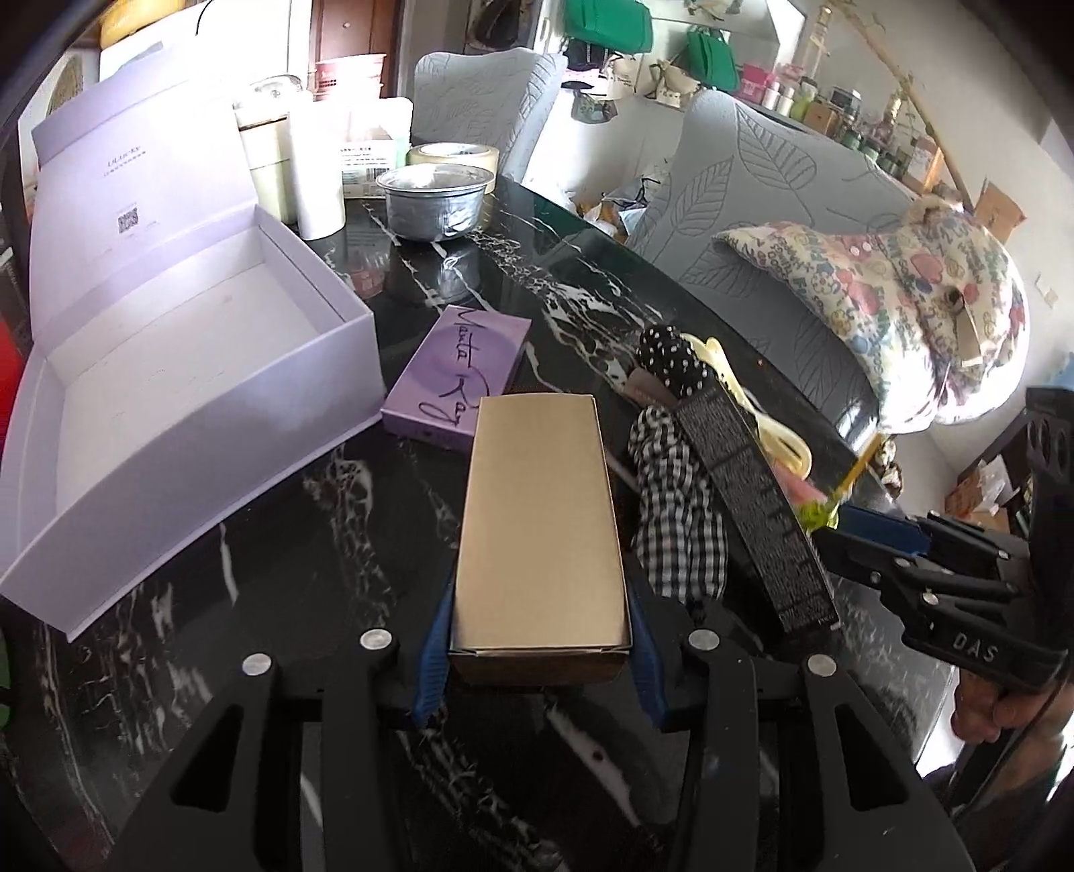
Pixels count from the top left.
**Question:** need width of the long gold box at pixel (540, 510)
Answer in cm. Tell me briefly.
**Answer:** 3.9 cm

**Question:** Please determine how far apart the flat purple box at pixel (456, 375) and the long gold box at pixel (540, 510) are. Answer in cm. Tell me briefly.
**Answer:** Just about 10.6 cm.

**Question:** What is the distance between the camera and the flat purple box at pixel (456, 375), in cm? Answer in a sentence.
**Answer:** It's roughly 18.8 cm from the lens.

**Question:** From the camera's point of view, which is nearer: the long gold box at pixel (540, 510) or the silver bowl? Answer in a sentence.
**Answer:** The long gold box is nearer the lens.

